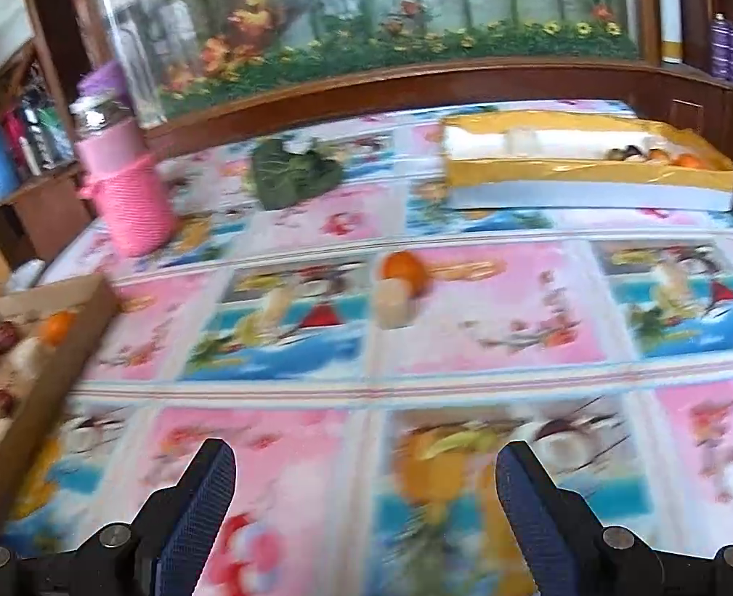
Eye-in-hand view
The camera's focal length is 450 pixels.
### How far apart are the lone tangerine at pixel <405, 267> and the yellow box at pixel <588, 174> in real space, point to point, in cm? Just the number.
18.8

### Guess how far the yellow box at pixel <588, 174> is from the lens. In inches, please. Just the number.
13.1

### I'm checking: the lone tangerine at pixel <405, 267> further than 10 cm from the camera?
yes

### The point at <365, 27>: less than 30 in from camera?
no

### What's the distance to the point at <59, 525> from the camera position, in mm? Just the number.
190

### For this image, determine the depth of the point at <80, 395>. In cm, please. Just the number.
28.2

